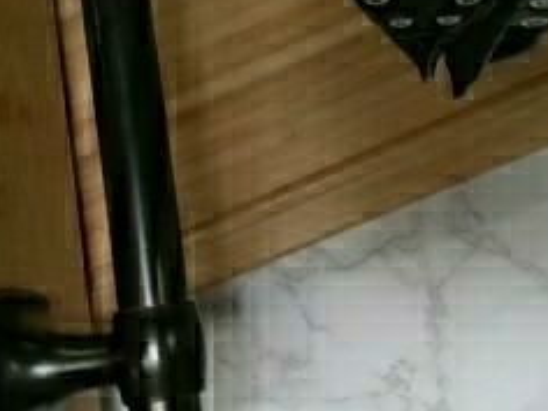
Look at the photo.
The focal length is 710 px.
Looking through the camera, pixel column 354, row 326 is about 29.1cm away.
Checking pixel column 275, row 84 against pixel column 168, row 303, the one with less depth is pixel column 168, row 303.
The range from the camera to pixel column 242, row 251 is 29.2cm.
The camera sees pixel column 361, row 370 at a depth of 28.9cm.
Measured point to point, pixel column 242, row 251 and pixel column 361, row 370 are 6.8cm apart.
The estimated distance from pixel column 168, row 303 to pixel column 275, row 84 is 11.4cm.
The distance separating pixel column 451, row 388 and pixel column 453, row 363 is roughly 1.0cm.
